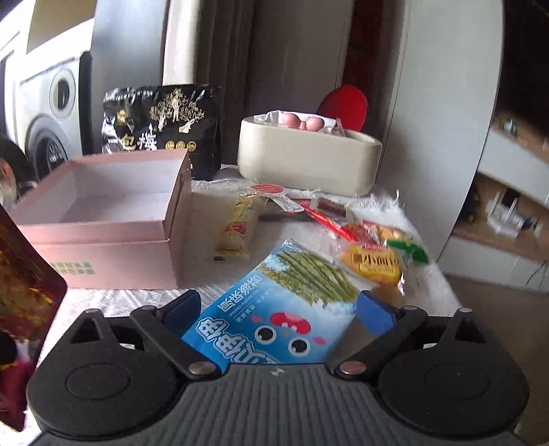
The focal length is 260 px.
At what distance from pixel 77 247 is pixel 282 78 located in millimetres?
769

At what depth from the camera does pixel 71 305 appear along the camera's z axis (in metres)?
0.165

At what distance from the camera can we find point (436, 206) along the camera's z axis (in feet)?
3.138

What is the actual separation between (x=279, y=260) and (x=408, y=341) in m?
0.139

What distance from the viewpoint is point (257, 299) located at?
171 millimetres

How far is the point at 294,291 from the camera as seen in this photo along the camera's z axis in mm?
176

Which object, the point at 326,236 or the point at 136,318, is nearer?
the point at 136,318

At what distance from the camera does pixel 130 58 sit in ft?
1.522

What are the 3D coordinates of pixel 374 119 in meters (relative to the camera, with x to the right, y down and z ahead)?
(0.407, -0.474, 0.949)

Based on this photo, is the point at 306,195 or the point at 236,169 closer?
the point at 306,195

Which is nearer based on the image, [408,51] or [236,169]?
[236,169]

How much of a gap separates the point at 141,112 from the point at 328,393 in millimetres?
472

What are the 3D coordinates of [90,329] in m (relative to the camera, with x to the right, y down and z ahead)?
(-0.066, 0.034, 0.068)

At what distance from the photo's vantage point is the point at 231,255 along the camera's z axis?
245 millimetres

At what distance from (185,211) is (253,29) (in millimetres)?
705

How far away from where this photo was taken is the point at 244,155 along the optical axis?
1.328 ft

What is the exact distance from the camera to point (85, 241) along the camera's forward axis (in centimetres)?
16.1

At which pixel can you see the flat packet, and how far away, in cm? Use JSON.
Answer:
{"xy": [285, 309], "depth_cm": 16.5}
